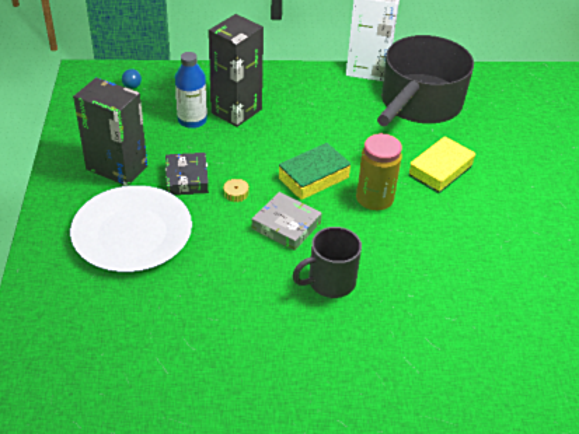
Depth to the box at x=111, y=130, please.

approximately 1.39 meters

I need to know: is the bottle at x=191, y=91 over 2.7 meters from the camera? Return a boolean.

false

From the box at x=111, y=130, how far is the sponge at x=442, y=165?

approximately 0.58 meters

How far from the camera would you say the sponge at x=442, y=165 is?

approximately 1.49 meters

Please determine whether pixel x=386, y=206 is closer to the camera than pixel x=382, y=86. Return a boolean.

true

